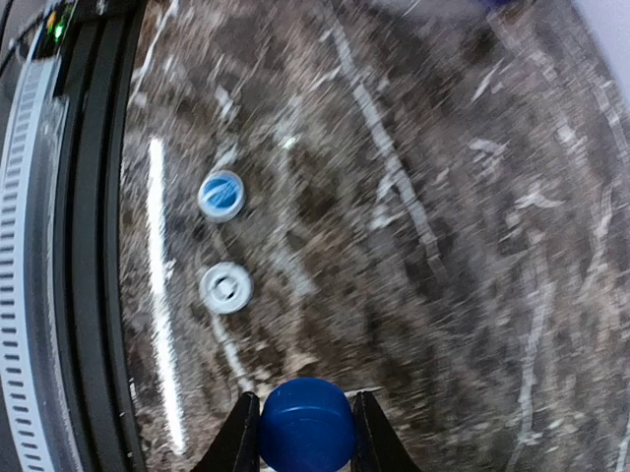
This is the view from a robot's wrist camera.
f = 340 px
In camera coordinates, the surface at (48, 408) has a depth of 0.193 meters.
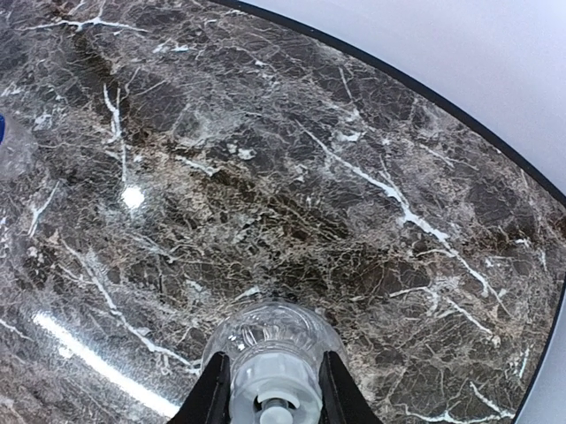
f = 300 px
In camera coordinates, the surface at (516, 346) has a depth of 0.262 meters.
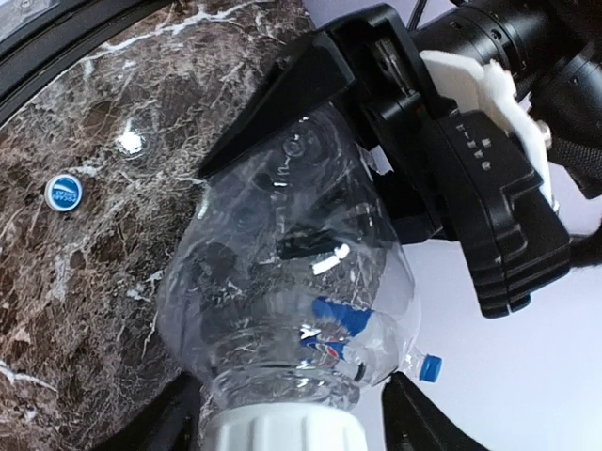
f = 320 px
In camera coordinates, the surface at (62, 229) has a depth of 0.223 meters.
